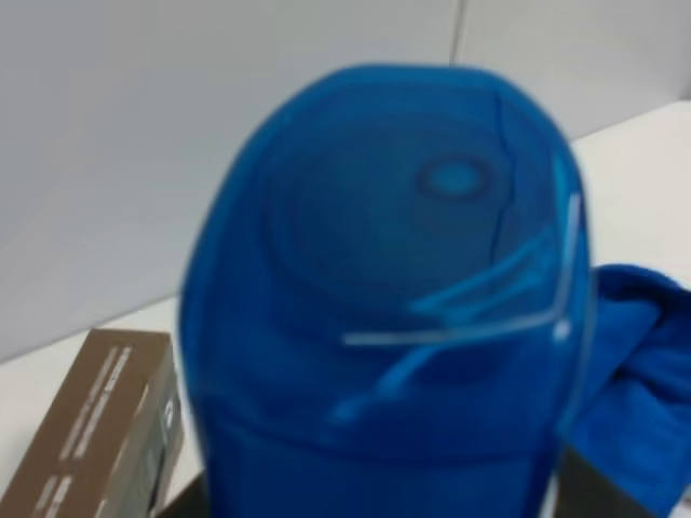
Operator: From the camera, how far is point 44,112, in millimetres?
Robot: 288 millimetres
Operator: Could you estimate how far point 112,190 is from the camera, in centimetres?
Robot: 33.0 centimetres
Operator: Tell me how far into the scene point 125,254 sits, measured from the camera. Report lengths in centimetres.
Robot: 35.6 centimetres
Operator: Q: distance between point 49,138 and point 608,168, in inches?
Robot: 16.5 inches
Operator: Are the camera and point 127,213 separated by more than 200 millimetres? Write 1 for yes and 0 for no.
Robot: 1
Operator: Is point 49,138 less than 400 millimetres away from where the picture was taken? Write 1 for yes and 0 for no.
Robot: 1
